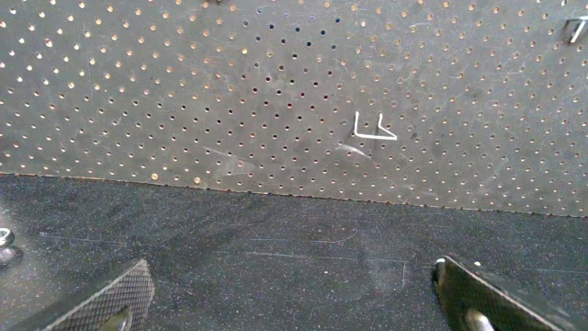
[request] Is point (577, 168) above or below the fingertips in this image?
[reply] Above
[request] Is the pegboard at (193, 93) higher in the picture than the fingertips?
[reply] Yes
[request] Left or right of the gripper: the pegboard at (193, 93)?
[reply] Left
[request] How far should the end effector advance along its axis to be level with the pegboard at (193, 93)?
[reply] 0.245 m
